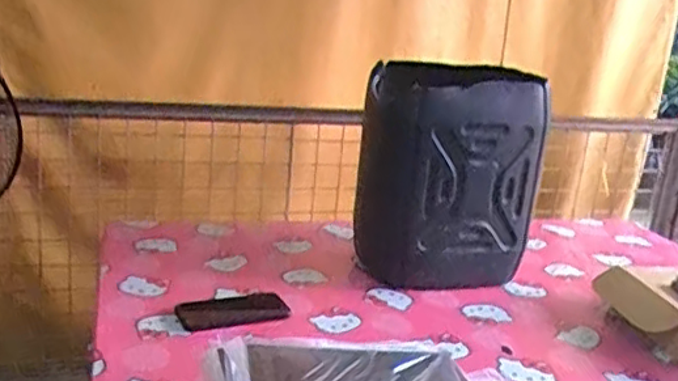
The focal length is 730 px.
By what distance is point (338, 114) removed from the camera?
1.587 metres

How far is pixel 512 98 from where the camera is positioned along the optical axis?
1.185 metres

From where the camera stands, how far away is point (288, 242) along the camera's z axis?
145.8 centimetres

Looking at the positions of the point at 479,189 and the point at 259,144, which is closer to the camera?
the point at 479,189

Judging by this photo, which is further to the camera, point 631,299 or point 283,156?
point 283,156

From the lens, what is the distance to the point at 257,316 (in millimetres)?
1116

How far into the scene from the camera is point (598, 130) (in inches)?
70.17

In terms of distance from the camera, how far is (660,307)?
3.845ft

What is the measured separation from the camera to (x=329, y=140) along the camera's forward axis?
61.80 inches

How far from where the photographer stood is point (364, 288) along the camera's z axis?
1274 millimetres

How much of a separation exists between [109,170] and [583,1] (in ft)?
4.284

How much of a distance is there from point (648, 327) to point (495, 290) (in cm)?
25.4

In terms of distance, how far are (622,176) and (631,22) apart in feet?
1.504

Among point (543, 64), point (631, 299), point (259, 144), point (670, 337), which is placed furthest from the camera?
point (543, 64)

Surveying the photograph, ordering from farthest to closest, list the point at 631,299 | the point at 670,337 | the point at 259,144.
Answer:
the point at 259,144, the point at 631,299, the point at 670,337

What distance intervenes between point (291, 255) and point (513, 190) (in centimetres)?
45.8

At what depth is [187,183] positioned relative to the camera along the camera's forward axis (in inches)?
61.99

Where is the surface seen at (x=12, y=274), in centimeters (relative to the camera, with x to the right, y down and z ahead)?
(-66.7, 17.1, 149.4)

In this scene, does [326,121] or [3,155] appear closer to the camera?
[3,155]

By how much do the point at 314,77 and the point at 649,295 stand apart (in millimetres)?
962

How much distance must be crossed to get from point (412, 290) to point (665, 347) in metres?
0.402

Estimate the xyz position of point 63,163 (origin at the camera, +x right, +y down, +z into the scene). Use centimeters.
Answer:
(-57.9, -5.8, 154.0)

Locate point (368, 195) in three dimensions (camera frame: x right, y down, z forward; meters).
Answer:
(0.053, 0.009, 1.324)
